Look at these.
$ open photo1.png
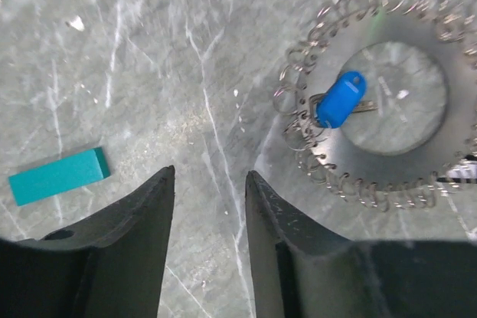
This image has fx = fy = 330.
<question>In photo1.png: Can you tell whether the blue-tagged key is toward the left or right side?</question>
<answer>right</answer>
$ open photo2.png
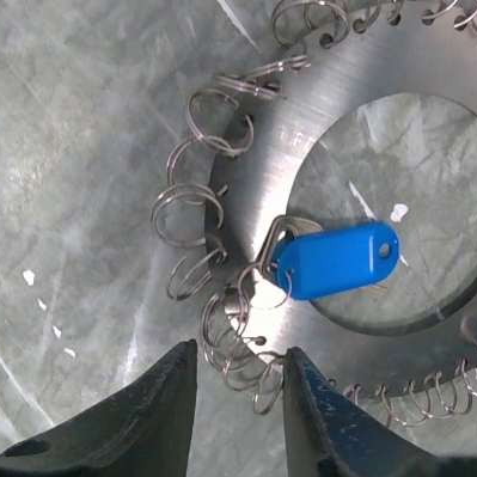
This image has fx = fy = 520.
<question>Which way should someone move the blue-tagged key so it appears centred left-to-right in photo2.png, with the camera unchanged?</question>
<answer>left</answer>
